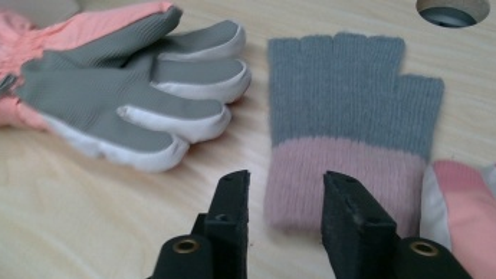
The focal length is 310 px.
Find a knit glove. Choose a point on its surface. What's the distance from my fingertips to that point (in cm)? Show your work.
Where the fingertips would meet: at (280, 190), depth ≈ 11.2 cm
Knit glove: at (354, 111), depth ≈ 19.8 cm
Ahead = object depth - fingertip depth = 19.8 - 11.2 = 8.6 cm
Right of the fingertips ≈ 5.4 cm
Down from the fingertips ≈ -4.5 cm
Total distance = sqrt(ahead^2 + right^2 + down^2) = sqrt(8.6^2 + 5.4^2 + (-4.5)^2) = 11.1 cm
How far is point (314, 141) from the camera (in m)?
0.19
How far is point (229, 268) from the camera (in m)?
0.08
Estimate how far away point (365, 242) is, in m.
0.07
